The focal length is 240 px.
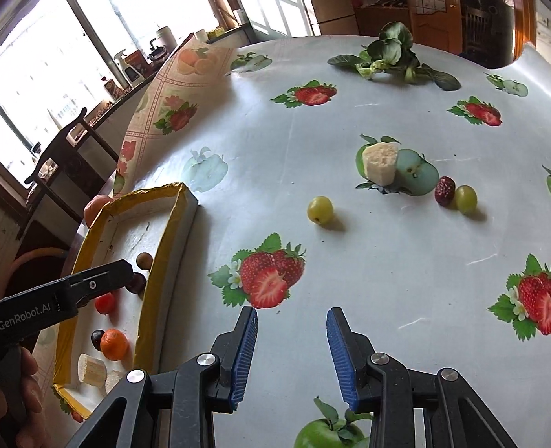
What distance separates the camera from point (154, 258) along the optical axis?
0.692 feet

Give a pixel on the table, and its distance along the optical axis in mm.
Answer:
(400, 255), 179 mm

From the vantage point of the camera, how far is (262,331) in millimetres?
181

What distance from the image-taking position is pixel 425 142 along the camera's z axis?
22.8cm

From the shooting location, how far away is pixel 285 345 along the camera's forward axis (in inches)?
6.58

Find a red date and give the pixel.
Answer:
[444, 191]

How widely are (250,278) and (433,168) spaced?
0.219m

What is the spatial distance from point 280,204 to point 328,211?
2.31 inches

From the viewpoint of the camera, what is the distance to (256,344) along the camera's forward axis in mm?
175

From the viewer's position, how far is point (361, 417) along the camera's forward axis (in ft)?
0.373

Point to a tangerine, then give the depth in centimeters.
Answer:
(114, 344), 18.9 centimeters

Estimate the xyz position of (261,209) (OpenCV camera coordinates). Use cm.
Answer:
(-1.5, -1.5, 25.8)

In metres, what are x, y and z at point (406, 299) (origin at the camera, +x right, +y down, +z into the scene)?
(0.098, 0.054, 0.156)

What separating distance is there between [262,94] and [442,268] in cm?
34.6

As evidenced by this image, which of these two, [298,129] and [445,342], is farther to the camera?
[298,129]

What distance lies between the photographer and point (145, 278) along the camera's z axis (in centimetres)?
25.9

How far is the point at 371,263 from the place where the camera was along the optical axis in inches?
7.25

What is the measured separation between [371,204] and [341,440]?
201 millimetres

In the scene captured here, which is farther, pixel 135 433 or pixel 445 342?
pixel 445 342

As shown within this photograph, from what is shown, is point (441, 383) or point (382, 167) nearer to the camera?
point (441, 383)
